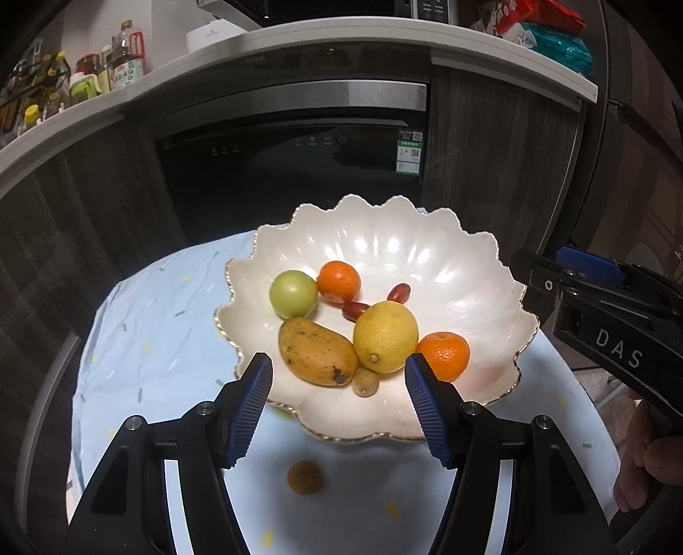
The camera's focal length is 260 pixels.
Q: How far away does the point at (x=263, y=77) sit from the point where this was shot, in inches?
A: 13.0in
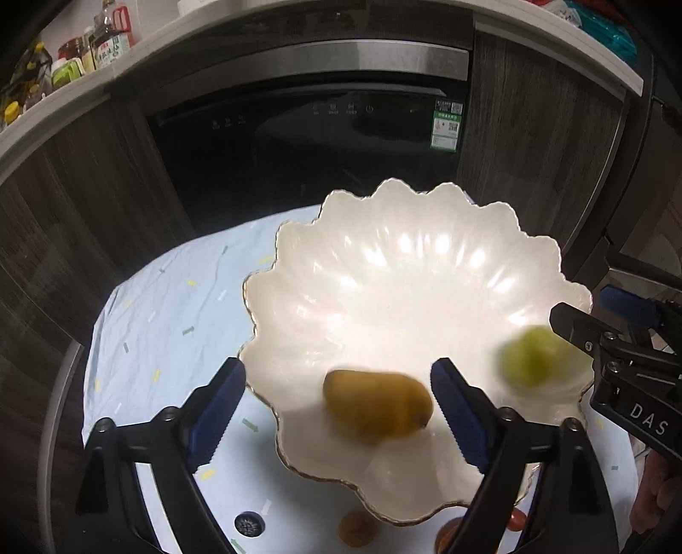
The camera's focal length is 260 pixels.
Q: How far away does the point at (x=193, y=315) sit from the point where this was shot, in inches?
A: 9.7in
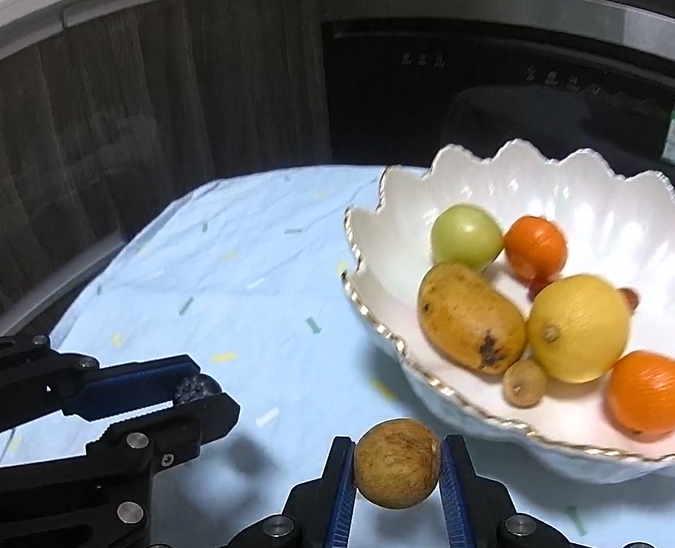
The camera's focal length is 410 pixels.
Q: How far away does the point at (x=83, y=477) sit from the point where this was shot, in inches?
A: 3.2in
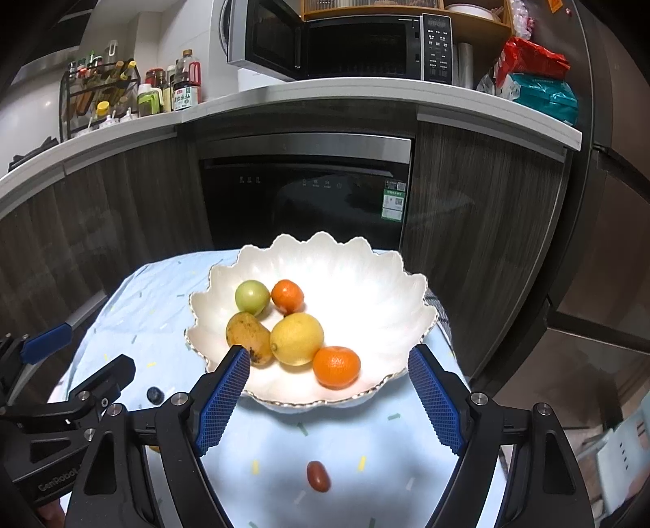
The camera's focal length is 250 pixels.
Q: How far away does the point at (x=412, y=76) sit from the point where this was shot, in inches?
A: 18.2in
